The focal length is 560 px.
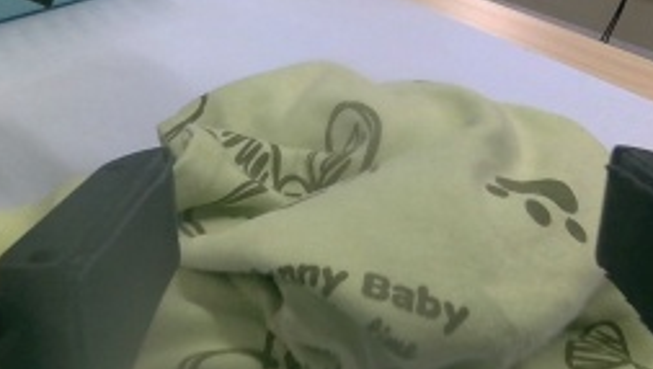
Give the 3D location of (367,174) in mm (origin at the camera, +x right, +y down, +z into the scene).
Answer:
(11, -3, 152)

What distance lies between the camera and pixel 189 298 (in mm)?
149

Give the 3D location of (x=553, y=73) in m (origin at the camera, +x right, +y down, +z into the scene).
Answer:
(0.138, -0.068, 0.332)

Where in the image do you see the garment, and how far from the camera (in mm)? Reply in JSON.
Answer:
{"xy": [401, 259], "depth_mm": 122}

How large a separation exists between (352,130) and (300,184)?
25mm

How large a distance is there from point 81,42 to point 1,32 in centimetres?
5.0

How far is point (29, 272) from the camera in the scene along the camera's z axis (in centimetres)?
6.4

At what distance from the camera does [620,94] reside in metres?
0.320

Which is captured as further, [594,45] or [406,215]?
[594,45]

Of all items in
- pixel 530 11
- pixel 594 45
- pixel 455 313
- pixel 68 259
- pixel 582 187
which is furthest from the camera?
pixel 530 11

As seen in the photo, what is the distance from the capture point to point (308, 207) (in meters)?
0.141

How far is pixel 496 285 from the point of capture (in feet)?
0.402

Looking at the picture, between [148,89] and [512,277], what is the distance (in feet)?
0.750

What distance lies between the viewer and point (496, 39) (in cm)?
36.1

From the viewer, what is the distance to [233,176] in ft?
0.544

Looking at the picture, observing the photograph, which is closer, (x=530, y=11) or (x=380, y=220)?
(x=380, y=220)

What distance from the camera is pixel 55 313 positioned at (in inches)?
2.58

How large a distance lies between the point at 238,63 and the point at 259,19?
60 mm
